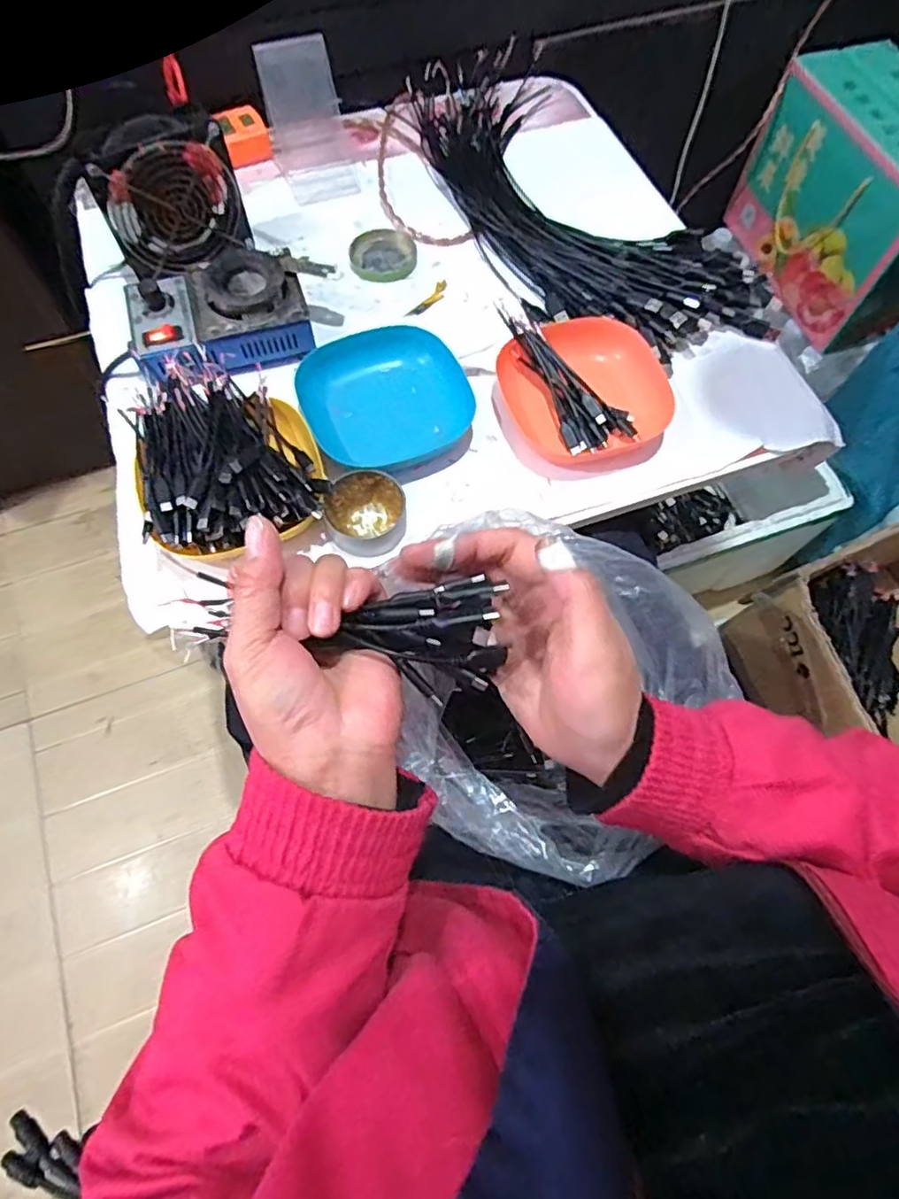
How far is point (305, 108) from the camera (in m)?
0.584
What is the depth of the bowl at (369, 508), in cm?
48.2
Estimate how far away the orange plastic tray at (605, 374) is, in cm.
53.5
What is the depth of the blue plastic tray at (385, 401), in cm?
52.5
